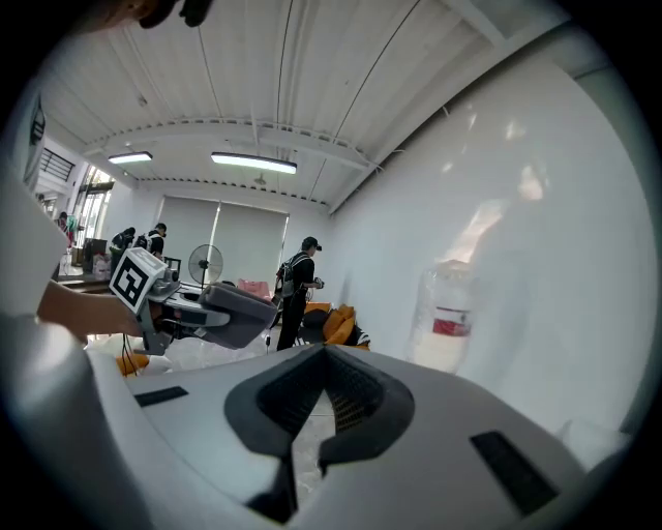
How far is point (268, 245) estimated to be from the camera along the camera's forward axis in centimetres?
340.7

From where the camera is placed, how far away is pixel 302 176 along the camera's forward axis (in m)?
2.548

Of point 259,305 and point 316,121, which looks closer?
point 259,305

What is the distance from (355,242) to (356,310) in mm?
987

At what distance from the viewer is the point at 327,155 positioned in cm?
175.2

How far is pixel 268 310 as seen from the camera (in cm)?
26.3

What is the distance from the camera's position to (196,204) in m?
2.844

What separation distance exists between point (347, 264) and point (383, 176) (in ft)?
4.532

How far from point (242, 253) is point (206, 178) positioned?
74.21 inches

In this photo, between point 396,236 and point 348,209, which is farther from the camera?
point 348,209

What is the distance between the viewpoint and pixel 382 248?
5.392 ft

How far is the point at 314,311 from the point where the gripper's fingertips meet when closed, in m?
2.614

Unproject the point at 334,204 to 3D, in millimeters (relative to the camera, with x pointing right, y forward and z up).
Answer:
(107, 3239, 1338)

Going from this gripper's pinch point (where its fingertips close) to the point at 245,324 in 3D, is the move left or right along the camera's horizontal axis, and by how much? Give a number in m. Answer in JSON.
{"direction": "left", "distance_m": 0.144}

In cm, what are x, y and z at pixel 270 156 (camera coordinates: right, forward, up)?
(-91.1, 204.5, 169.3)

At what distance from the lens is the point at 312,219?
3.575 m

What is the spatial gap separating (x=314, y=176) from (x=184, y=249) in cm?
329.9

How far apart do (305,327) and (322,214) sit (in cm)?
255.9

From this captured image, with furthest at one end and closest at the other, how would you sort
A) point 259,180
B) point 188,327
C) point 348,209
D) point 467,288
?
point 348,209, point 259,180, point 467,288, point 188,327

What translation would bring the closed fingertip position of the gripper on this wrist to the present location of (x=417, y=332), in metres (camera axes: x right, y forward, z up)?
(0.363, 0.455, -0.216)

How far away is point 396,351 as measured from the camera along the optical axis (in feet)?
3.790

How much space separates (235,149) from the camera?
1.837 metres

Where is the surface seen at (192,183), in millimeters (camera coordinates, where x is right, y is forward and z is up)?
(-3143, 2671, 1907)

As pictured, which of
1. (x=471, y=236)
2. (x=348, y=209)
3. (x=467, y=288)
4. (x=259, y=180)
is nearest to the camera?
(x=467, y=288)

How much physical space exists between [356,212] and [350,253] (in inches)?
26.60

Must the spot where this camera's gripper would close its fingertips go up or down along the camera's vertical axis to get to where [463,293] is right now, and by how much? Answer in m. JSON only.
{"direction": "down", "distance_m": 0.046}

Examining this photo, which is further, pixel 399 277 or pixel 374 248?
pixel 374 248
